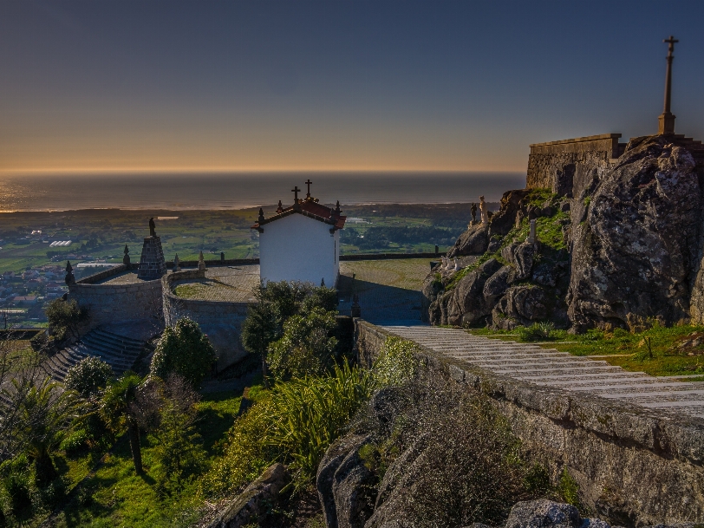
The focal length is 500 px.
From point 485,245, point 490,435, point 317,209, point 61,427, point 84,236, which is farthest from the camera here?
point 84,236

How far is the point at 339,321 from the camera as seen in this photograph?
48.4ft

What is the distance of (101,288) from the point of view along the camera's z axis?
2497cm

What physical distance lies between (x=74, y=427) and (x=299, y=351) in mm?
9399

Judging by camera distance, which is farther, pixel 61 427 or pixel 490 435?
pixel 61 427

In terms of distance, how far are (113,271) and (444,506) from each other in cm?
2980

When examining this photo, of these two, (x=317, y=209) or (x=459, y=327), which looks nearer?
(x=459, y=327)

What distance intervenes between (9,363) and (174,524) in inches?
317

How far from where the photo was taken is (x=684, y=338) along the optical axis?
7722 mm

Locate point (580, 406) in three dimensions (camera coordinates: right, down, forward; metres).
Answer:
(2.19, 1.36, 4.81)

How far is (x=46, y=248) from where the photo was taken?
6159cm

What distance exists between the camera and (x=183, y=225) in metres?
79.1

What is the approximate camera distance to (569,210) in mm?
14688

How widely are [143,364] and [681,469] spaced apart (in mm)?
22119

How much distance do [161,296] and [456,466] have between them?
2469cm

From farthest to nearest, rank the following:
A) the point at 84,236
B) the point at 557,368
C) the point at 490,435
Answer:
the point at 84,236 > the point at 557,368 > the point at 490,435

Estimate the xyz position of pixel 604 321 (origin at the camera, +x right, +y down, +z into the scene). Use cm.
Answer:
(507, 115, 1006)

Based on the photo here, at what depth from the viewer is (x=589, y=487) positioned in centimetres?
469

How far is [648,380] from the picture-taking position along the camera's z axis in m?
6.31

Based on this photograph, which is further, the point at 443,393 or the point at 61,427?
the point at 61,427

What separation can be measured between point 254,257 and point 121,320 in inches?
509

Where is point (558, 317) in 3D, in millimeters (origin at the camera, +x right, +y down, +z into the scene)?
(4910, 1278, 11914)

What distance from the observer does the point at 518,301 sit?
12586mm
